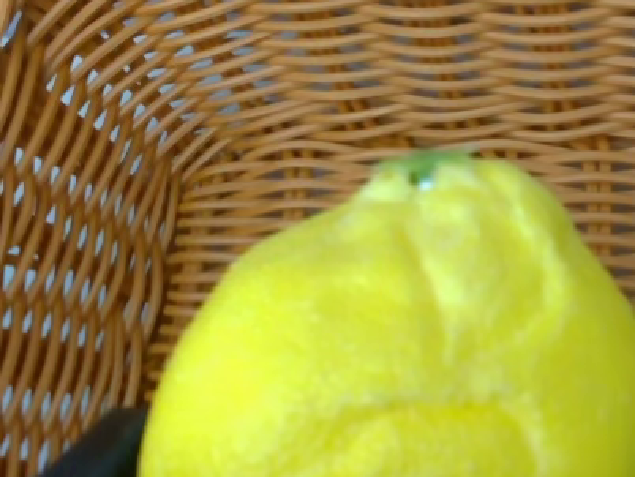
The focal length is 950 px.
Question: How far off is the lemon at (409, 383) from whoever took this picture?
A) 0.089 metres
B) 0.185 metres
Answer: A) 0.089 metres

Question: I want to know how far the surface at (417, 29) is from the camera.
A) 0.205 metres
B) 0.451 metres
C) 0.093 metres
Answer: A) 0.205 metres

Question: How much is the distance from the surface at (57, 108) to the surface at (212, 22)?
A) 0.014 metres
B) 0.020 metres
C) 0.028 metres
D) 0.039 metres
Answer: D) 0.039 metres

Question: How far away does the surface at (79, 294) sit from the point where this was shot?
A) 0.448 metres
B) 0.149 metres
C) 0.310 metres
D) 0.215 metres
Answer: D) 0.215 metres

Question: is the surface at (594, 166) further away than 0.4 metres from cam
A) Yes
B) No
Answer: B) No

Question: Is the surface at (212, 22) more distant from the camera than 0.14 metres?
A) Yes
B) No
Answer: A) Yes

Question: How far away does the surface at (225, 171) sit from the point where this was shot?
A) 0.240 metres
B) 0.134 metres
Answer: A) 0.240 metres

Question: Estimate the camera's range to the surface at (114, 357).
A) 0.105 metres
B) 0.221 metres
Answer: B) 0.221 metres

